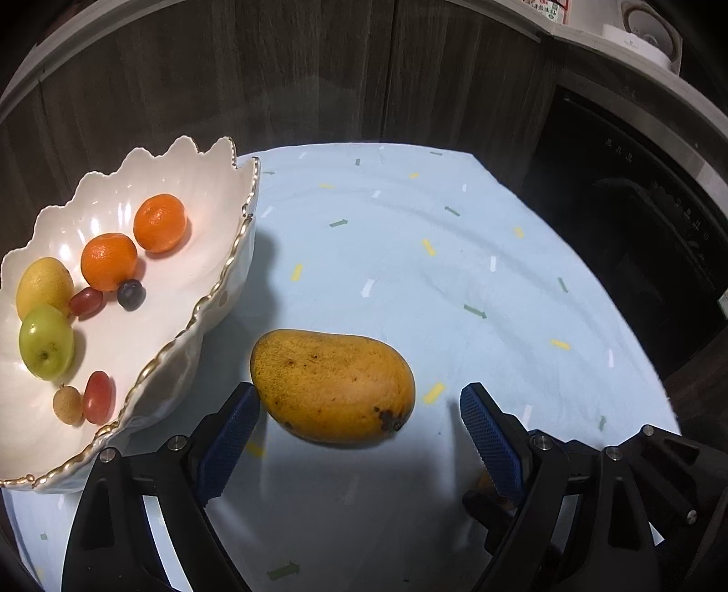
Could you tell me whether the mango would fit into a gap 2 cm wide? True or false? False.
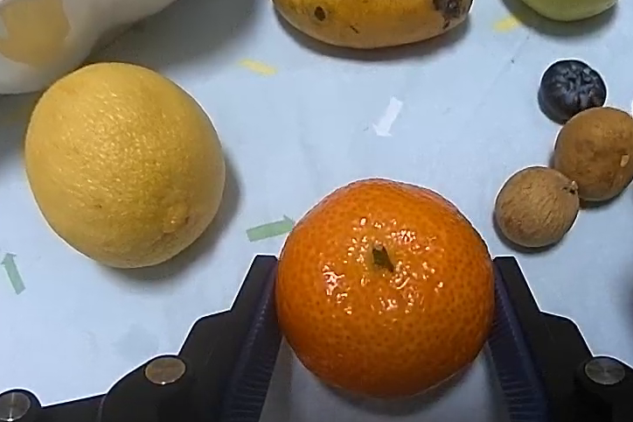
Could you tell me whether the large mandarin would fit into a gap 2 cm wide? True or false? False.
